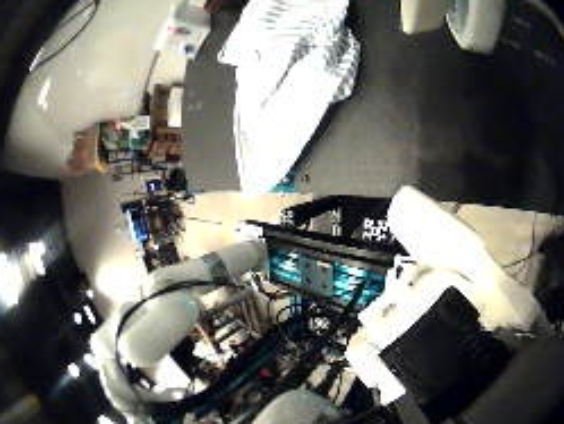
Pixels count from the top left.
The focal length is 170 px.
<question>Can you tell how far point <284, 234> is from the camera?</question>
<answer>It's roughly 0.435 meters from the lens.</answer>
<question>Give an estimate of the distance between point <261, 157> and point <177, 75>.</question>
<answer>Roughly 1.471 meters.</answer>
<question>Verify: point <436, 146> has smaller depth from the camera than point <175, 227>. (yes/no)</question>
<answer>Yes</answer>
